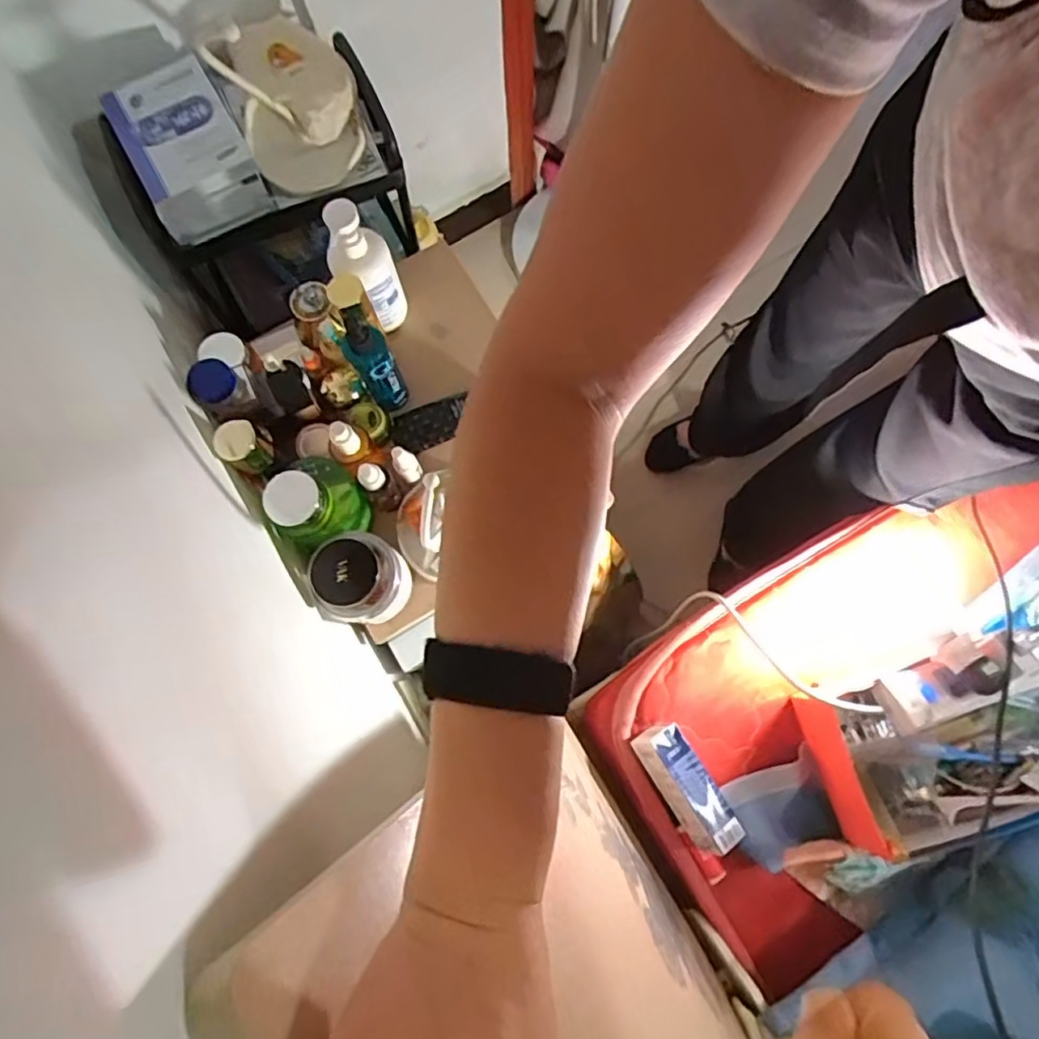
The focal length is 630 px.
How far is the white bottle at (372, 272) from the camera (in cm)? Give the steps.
Edges: (322, 211), (407, 315)
Real size: about 16.1 cm
Apparent size = sqrt((407 - 322)^2 + (315 - 211)^2) = 134 px
Depth = focal length * real size / apparent size = 630 * 16.1 / 134 = 75.7 cm
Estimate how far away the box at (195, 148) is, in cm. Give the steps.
Edges: (138, 77), (214, 234)
Real size: about 21.7 cm
Apparent size = sqrt((214 - 138)^2 + (234 - 77)^2) = 174 px
Depth = focal length * real size / apparent size = 630 * 21.7 / 174 = 78.6 cm
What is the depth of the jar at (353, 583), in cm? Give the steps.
Edges: (307, 578), (412, 578)
Real size: about 12.1 cm
Apparent size = 412 - 307 = 105 px
Depth = focal length * real size / apparent size = 630 * 12.1 / 105 = 72.6 cm
